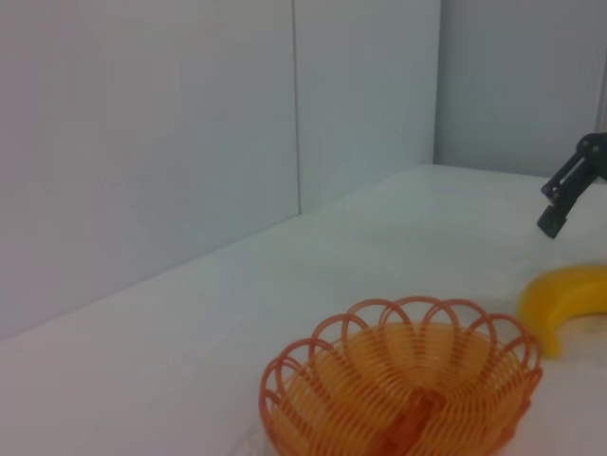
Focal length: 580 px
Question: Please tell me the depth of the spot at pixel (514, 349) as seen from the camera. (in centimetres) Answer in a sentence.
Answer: In camera coordinates, the spot at pixel (514, 349) has a depth of 36.4 cm.

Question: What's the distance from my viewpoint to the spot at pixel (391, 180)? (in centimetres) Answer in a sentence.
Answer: Relative to the camera, the spot at pixel (391, 180) sits at a depth of 85.6 cm.

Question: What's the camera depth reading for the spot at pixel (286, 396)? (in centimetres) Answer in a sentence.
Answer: The scene depth at the spot at pixel (286, 396) is 31.4 cm.

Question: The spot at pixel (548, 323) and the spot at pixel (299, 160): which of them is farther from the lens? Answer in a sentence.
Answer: When the spot at pixel (548, 323) and the spot at pixel (299, 160) are compared by camera distance, the farther is the spot at pixel (299, 160).

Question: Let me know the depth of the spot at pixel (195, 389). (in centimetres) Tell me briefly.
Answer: The spot at pixel (195, 389) sits 37.9 cm from the camera.

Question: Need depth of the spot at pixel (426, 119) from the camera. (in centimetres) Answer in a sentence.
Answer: The camera sees the spot at pixel (426, 119) at a depth of 92.8 cm.

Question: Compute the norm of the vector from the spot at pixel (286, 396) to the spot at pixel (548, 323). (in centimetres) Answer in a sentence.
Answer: The spot at pixel (286, 396) and the spot at pixel (548, 323) sit about 21.2 cm from each other.

